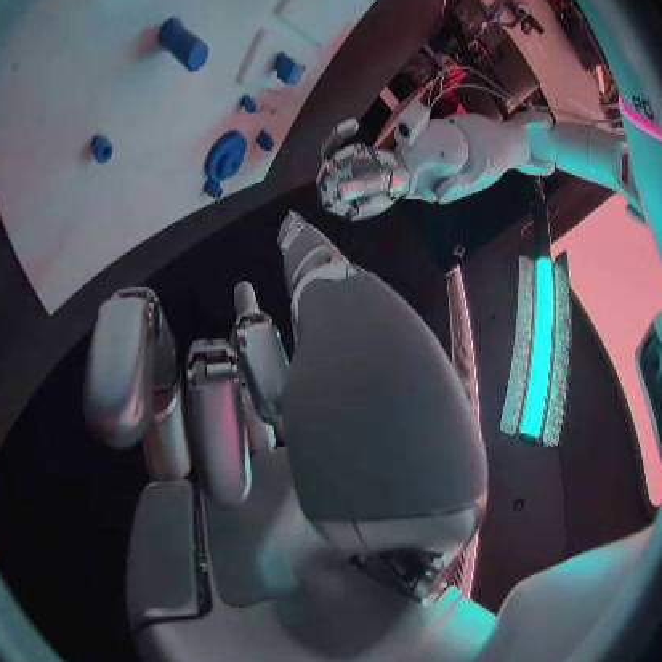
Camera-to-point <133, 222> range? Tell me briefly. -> Point <133, 222> appears at a camera distance of 0.159 metres.
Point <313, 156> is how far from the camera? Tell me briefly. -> Seen from the camera, point <313, 156> lies at a depth of 0.529 metres.
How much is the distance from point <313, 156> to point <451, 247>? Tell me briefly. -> The distance separating point <313, 156> and point <451, 247> is roughly 2.621 metres.
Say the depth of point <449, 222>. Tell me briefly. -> In camera coordinates, point <449, 222> has a depth of 2.378 metres.
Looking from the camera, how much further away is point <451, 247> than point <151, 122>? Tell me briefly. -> Compared with point <151, 122>, point <451, 247> is farther from the lens by 2.430 metres.
